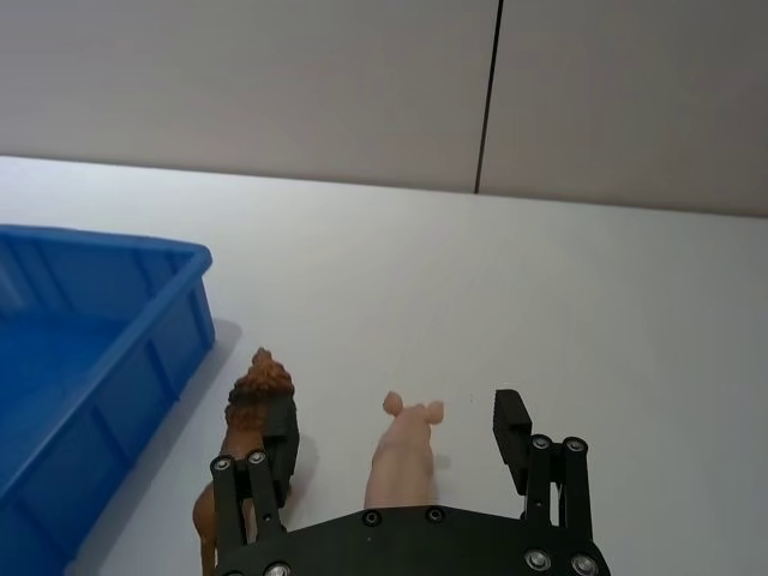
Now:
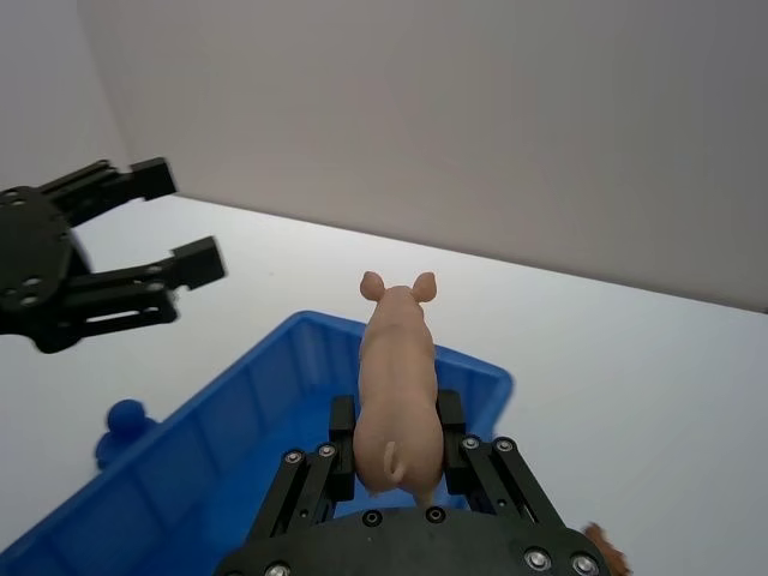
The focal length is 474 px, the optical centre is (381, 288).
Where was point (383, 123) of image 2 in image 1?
[88, 29]
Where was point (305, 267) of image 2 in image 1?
[23, 202]
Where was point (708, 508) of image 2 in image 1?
[402, 339]
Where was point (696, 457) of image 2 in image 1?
[399, 305]
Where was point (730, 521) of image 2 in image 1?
[417, 344]
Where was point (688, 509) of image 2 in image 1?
[386, 343]
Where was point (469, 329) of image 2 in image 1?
[208, 237]
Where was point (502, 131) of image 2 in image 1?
[218, 34]
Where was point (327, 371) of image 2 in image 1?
[30, 292]
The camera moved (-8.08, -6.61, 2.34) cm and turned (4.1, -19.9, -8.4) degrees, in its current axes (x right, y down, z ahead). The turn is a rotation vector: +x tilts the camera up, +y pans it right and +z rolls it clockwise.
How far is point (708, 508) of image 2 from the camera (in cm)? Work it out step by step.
Same point in image 1: (402, 339)
Lens distortion: small
Corrected for the turn = (402, 339) rotated by (-4.1, 19.9, 8.4) degrees = (566, 395)
Disparity in x = 566 - 708 = -142 px
Pixels from centre = 566 - 381 = 185 px
Depth = (focal length * move right - pixels from centre * move ahead) / disparity = (474 * (-8.08) - 185 * 2.34) / (-142) = (-3829.92 - 432.9) / (-142) = -4262.82 / (-142) = 30.0 cm
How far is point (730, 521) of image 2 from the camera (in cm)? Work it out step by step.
Same point in image 1: (417, 344)
Lens distortion: small
Corrected for the turn = (417, 344) rotated by (-4.1, 19.9, 8.4) degrees = (583, 404)
Disparity in x = 583 - 730 = -147 px
Pixels from centre = 583 - 381 = 202 px
Depth = (focal length * move right - pixels from centre * move ahead) / disparity = (474 * (-8.08) - 202 * 2.34) / (-147) = (-3829.92 - 472.68) / (-147) = -4302.6 / (-147) = 29.3 cm
